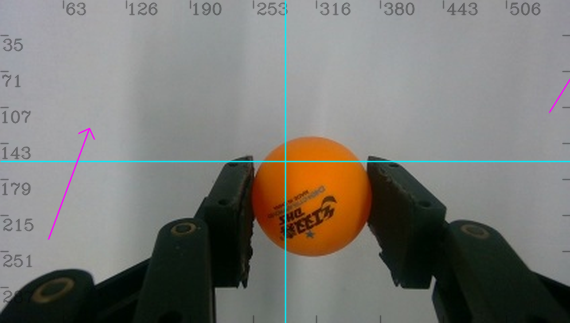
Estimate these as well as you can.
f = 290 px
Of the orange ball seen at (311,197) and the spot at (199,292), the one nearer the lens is the spot at (199,292).
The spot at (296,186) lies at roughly 2.9 inches from the camera.
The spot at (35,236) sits 8.1 inches from the camera.
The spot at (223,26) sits 7.2 inches from the camera.
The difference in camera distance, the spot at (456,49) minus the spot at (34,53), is -1.1 inches.
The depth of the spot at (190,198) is 7.5 inches.
